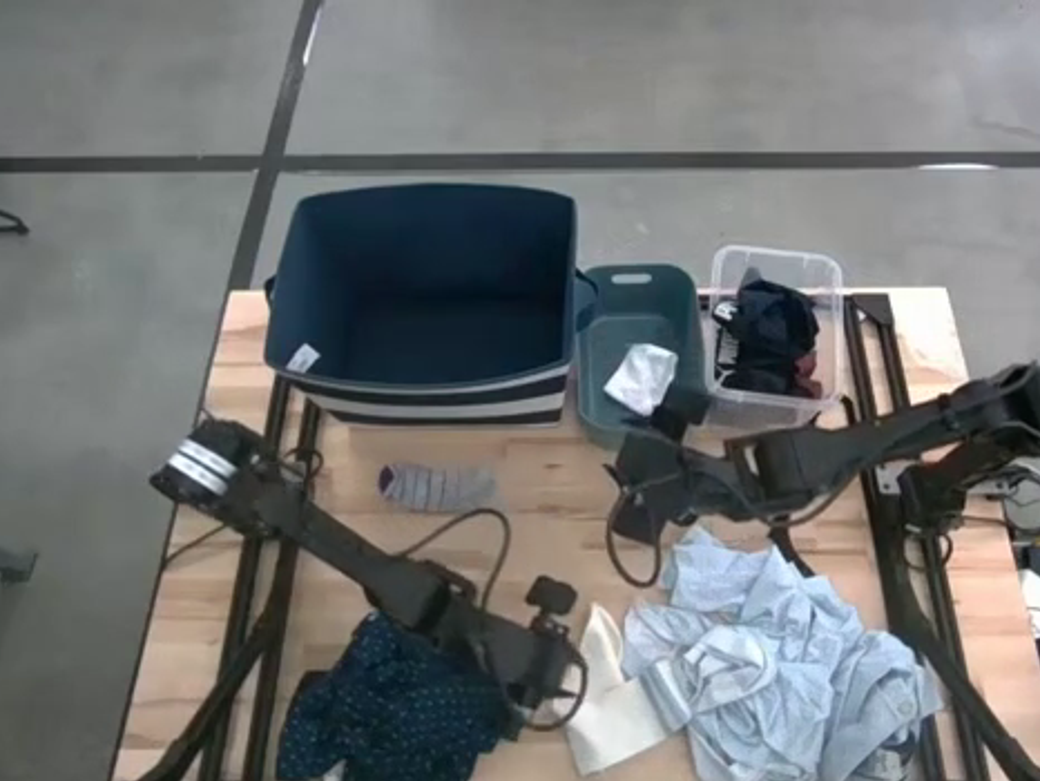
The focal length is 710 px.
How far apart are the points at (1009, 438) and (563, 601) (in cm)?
49.0
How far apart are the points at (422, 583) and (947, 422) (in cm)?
53.8
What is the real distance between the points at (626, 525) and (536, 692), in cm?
21.6
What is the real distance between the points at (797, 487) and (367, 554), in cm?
42.9
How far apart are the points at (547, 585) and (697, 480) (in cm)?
27.6
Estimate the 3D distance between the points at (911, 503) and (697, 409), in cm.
32.9
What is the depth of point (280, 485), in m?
0.663
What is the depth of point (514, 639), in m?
0.713
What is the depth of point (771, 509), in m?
0.690
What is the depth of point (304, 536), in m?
0.676
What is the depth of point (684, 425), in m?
0.822
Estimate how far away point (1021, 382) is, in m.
0.688
